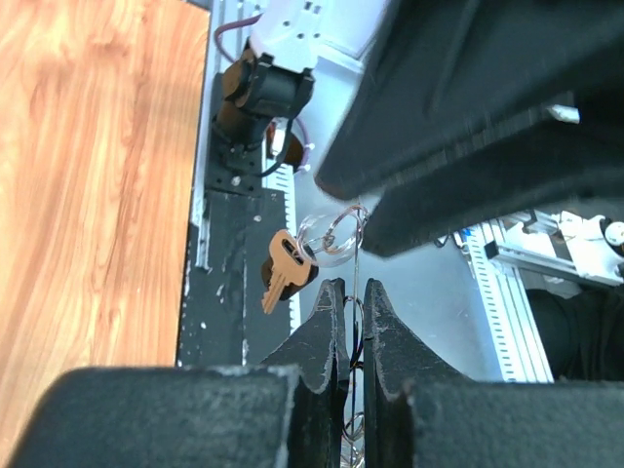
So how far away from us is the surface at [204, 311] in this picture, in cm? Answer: approximately 44.5 centimeters
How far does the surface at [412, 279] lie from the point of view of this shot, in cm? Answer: approximately 61.0 centimeters
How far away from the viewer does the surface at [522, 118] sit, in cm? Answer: approximately 10.0 centimeters
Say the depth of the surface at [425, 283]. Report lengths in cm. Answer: approximately 62.1 centimeters
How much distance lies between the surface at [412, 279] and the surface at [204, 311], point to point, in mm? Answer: approximately 307 millimeters
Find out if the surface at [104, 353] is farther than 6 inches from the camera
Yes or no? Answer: yes
